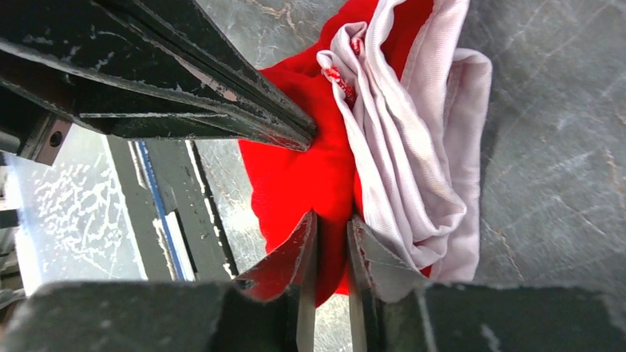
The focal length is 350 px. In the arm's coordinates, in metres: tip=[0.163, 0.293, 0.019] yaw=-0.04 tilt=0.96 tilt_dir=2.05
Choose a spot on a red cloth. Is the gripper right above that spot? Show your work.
Red cloth: at (307, 181)
Where the gripper would land: (352, 214)
Error right in the image ≈ -0.005 m
Error up in the image ≈ 0.018 m
Image right, in the arm's axes = (cos(yaw), sin(yaw)) = (cos(-0.04), sin(-0.04)) = (0.999, -0.040)
Image up, in the arm's axes = (-sin(yaw), cos(yaw)) = (0.040, 0.999)
Move = error right × image right + error up × image up = -0.005 × (0.999, -0.040) + 0.018 × (0.040, 0.999) = (-0.004, 0.018) m
Target = tip + move = (0.163, 0.293) + (-0.004, 0.018) = (0.159, 0.311) m
Length of the move = √((-0.004)² + 0.018²) = 0.018 m
Lined up (within 0.02 m)? 0.018 < 0.02, so yes
